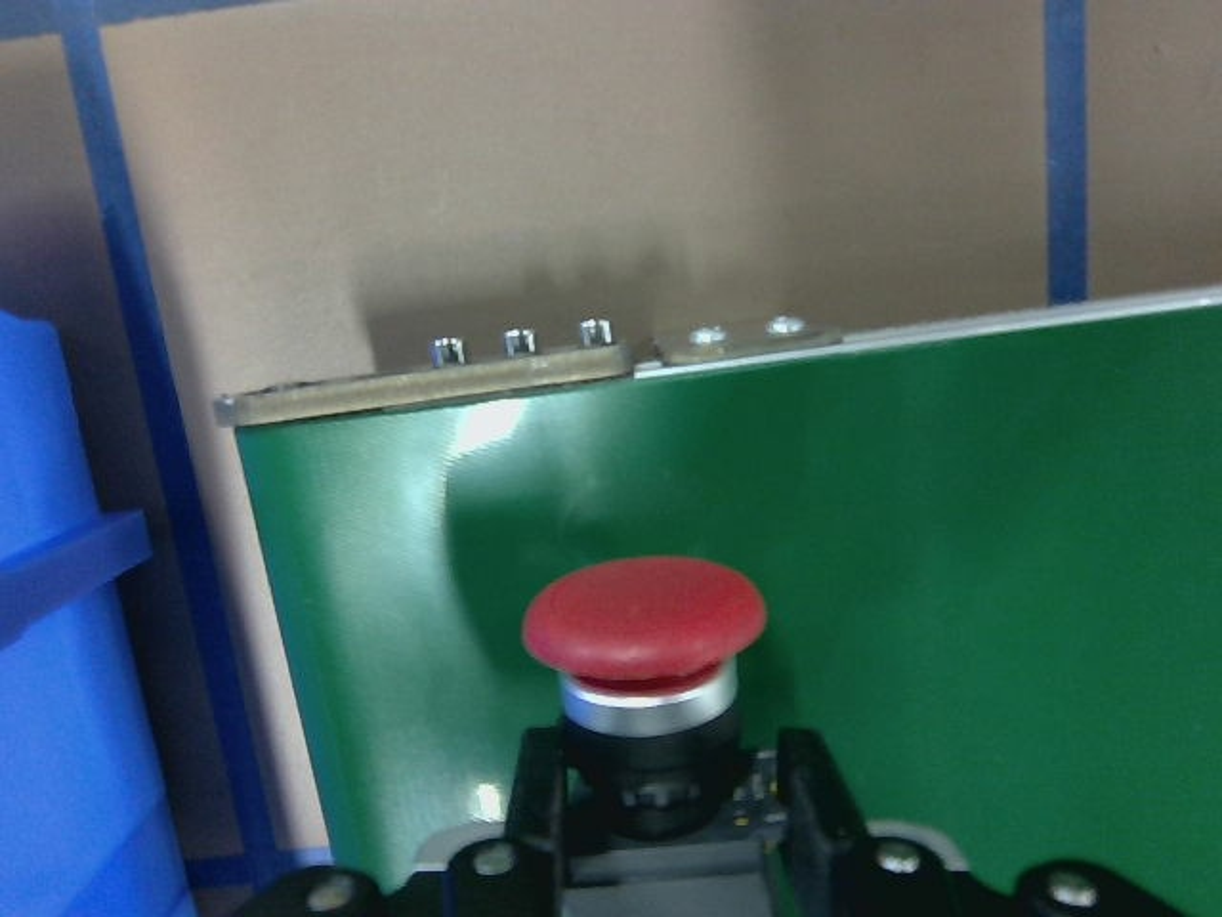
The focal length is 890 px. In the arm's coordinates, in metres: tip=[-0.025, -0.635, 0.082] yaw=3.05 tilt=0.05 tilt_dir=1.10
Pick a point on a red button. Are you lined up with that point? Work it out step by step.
Red button: at (638, 619)
Spot straight below the gripper: (684, 779)
Gap right in the image ~ -0.008 m
Gap up in the image ~ 0.036 m
Image right, in the arm's axes = (cos(yaw), sin(yaw)) = (cos(3.05), sin(3.05)) = (-0.996, 0.091)
Image up, in the arm's axes = (-sin(yaw), cos(yaw)) = (-0.091, -0.996)
Move = gap right * image right + gap up * image up = -0.008 * (-0.996, 0.091) + 0.036 * (-0.091, -0.996) = (0.005, -0.037) m
New position = tip + move = (-0.025, -0.635) + (0.005, -0.037) = (-0.020, -0.672) m
Distance to move = sqrt(0.005**2 + (-0.037)**2) = 0.037 m
Lined up (within 0.02 m)? 0.037 >= 0.02, so no
